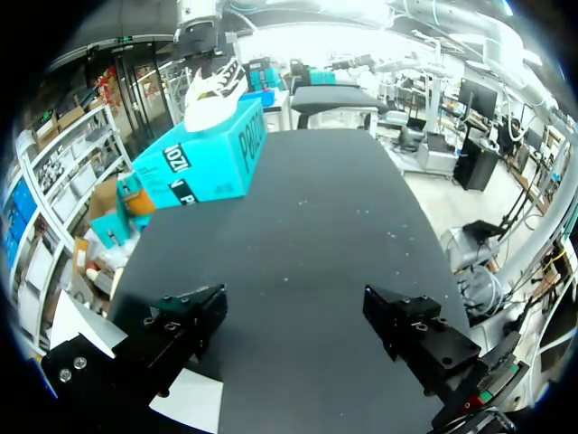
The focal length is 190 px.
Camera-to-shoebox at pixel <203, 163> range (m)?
about 0.352 m
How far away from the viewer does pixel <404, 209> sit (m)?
about 0.352 m
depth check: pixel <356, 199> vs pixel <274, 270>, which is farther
pixel <356, 199>
